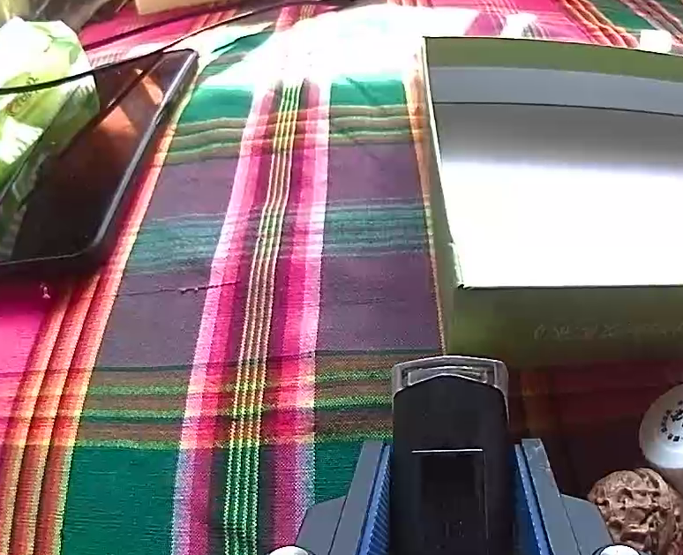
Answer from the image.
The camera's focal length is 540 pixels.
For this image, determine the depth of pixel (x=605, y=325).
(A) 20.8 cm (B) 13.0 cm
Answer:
B
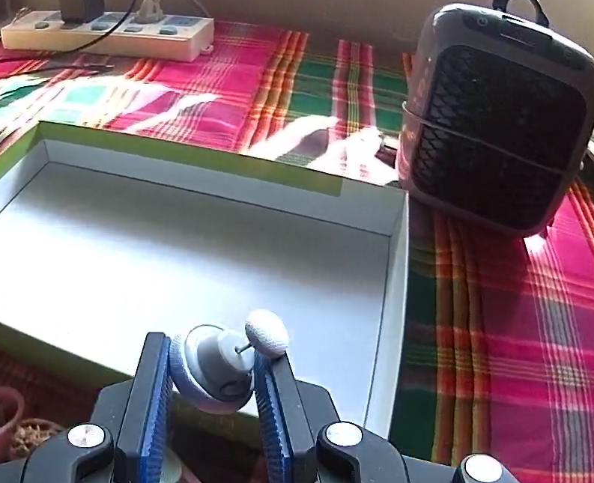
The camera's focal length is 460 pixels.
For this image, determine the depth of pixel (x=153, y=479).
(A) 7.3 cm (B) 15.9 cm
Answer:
A
